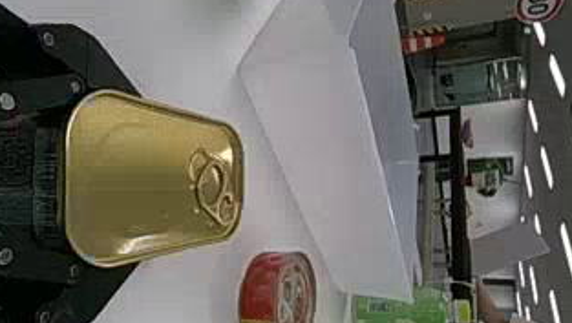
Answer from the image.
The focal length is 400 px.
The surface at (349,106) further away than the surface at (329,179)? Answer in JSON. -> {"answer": false}
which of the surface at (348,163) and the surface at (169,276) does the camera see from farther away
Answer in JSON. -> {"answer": "surface at (348,163)"}
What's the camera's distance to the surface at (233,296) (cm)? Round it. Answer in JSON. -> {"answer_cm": 27}
